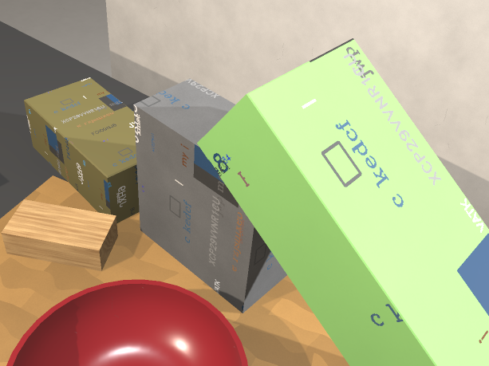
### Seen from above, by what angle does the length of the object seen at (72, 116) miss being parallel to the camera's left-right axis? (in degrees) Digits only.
47

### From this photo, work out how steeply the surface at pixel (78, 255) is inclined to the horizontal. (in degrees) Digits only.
90

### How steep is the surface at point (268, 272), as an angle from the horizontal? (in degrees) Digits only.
90

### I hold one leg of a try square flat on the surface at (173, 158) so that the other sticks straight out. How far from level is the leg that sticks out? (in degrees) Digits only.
0

